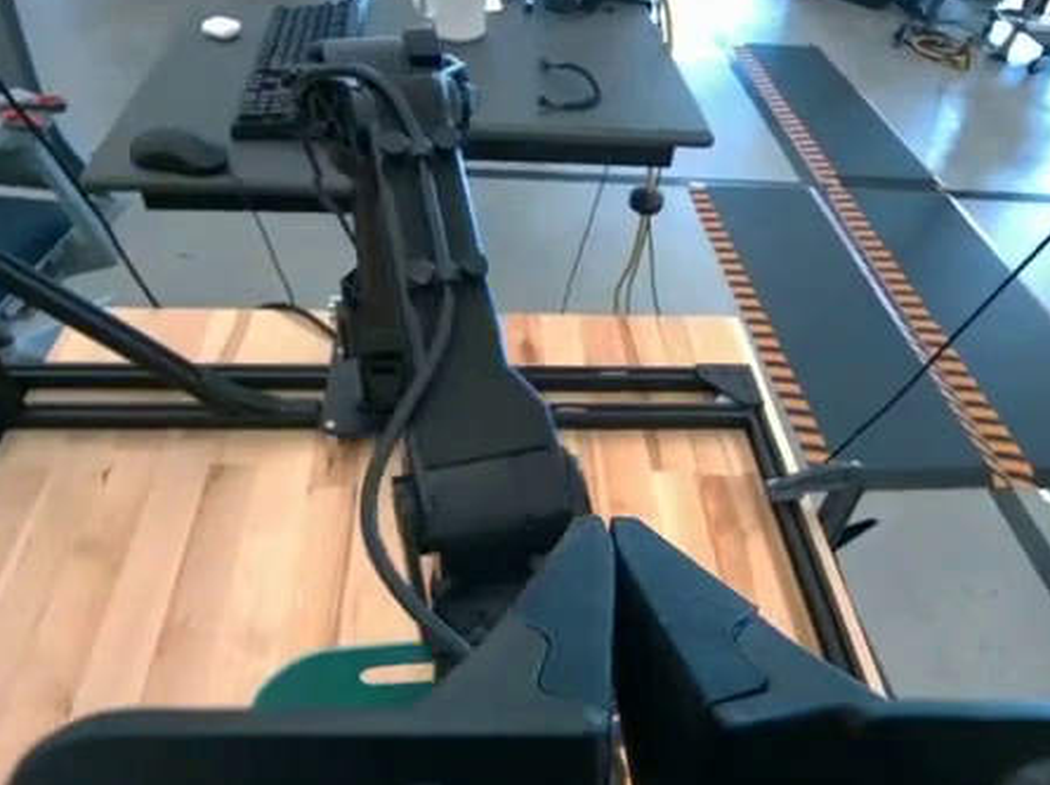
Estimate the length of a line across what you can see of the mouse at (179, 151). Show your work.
Real size ≈ 11.7 cm
Endpoints: (131, 144), (226, 158)
Size in the image = √((226 - 131)² + (158 - 144)²) = 96 px
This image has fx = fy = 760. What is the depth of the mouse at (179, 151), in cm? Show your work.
Distance from the camera = focal length · real size / size in the image = 760 · 11.7 / 96 = 92.6 cm
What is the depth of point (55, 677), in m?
0.556
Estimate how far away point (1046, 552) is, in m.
1.803
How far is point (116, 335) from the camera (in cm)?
65.5
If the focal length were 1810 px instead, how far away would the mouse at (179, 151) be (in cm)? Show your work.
Distance from the camera = focal length · real size / size in the image = 1810 · 11.7 / 96 = 220.6 cm
